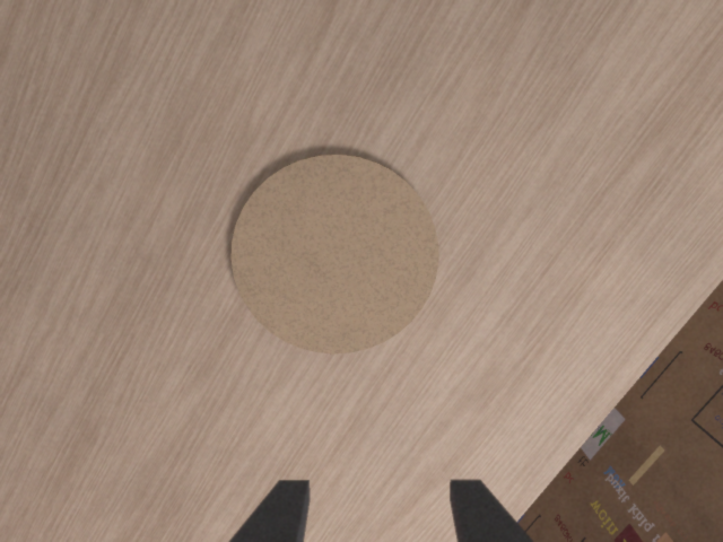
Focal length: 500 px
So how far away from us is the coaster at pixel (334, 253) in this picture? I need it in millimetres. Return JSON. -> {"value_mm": 242}
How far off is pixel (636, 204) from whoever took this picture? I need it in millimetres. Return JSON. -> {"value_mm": 247}
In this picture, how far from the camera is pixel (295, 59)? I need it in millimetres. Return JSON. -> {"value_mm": 218}
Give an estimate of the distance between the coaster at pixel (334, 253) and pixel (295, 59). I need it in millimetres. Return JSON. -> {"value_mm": 89}
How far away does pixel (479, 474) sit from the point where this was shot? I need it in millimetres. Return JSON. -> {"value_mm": 292}
